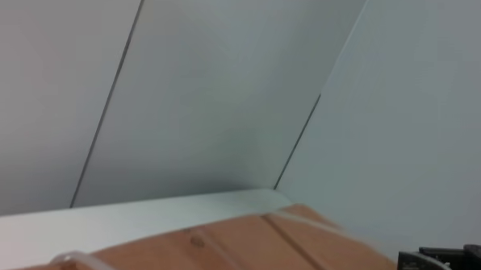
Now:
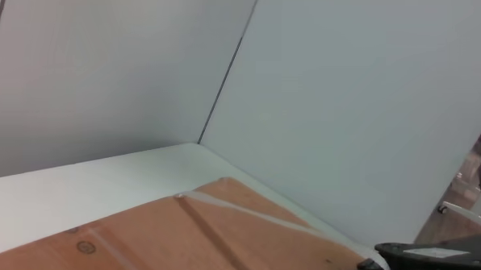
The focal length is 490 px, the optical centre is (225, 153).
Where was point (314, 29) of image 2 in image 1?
[390, 87]
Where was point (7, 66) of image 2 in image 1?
[122, 111]
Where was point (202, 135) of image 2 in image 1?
[279, 181]
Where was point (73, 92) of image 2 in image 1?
[170, 135]
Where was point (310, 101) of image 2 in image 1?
[385, 154]
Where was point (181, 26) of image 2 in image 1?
[266, 81]
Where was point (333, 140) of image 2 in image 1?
[408, 192]
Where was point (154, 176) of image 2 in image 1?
[234, 215]
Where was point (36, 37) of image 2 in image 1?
[147, 88]
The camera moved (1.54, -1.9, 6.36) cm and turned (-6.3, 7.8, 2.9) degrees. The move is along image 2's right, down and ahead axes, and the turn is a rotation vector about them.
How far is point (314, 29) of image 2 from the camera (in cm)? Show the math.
Match in image 1: (390, 87)
Lens distortion: small
Without the rotation = (390, 87) rotated by (6.3, -7.8, -2.9) degrees = (316, 28)
Disparity in x = 316 − 314 = 2 px, too small to triangulate
Depth ≈ 79.7 cm
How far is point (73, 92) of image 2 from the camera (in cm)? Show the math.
Match in image 1: (170, 135)
Lens distortion: small
Without the rotation = (170, 135) rotated by (6.3, -7.8, -2.9) degrees = (98, 84)
Disparity in x = 98 − 73 = 25 px
Pixels from centre = 98 − 225 = -127 px
Depth = (focal length × move right − pixels from centre × move ahead) ÷ disparity = (490 × 1.54 − (-127) × 6.36) ÷ 25 = (754.6 − (-807.72)) ÷ 25 = 1562.32 ÷ 25 = 62.5 cm
